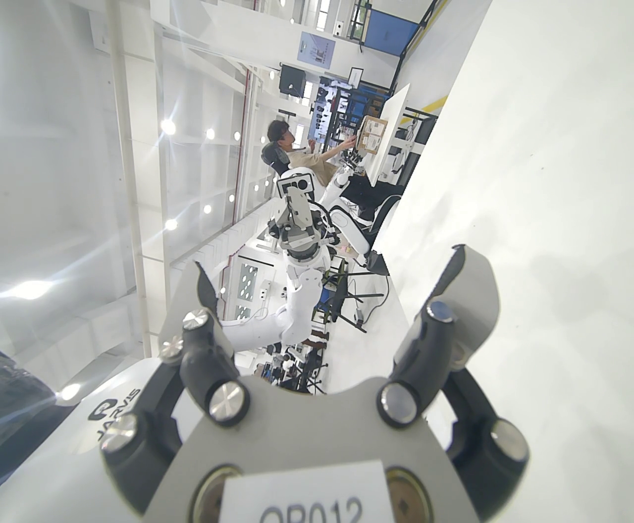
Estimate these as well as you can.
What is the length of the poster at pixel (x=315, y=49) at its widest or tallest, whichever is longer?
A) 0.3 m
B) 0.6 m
B

